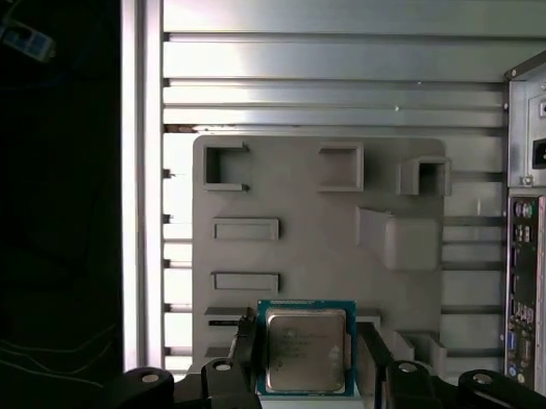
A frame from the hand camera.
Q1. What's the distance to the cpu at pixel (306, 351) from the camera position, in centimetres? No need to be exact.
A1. ~15 cm.

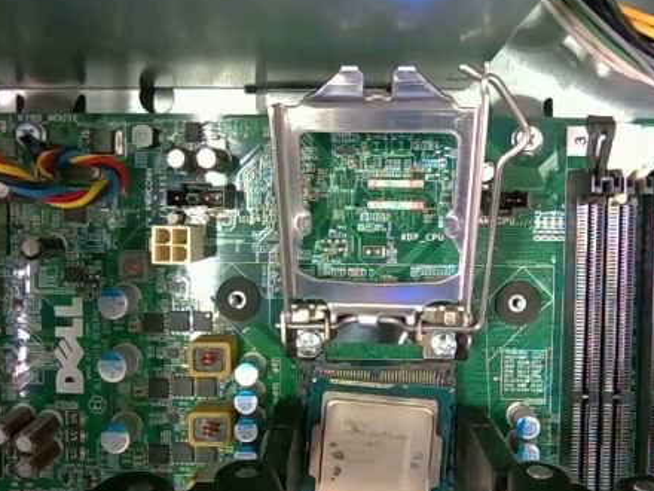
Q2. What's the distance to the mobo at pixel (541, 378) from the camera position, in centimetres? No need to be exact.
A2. ~16 cm.

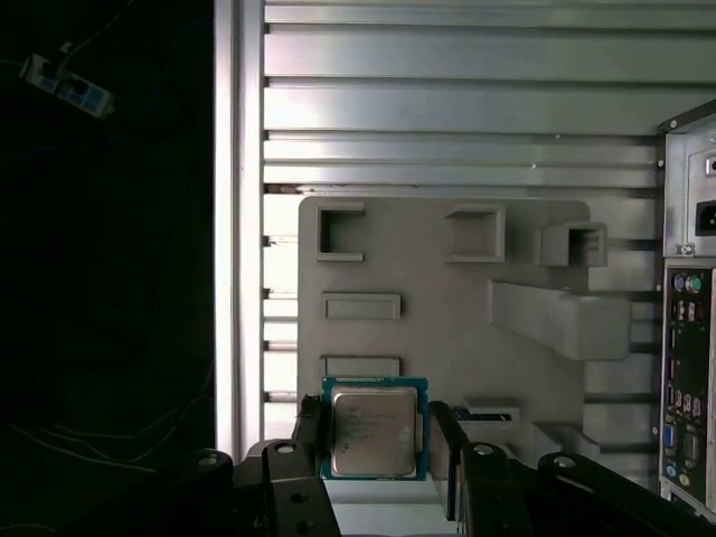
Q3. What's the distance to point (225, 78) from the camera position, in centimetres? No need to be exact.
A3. ~33 cm.

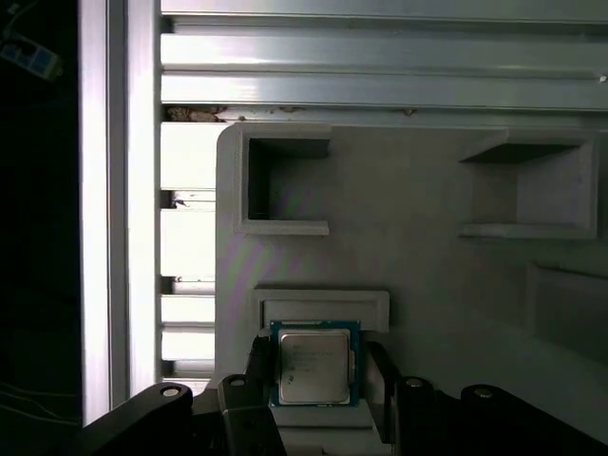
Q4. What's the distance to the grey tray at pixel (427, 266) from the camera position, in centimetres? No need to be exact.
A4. ~17 cm.

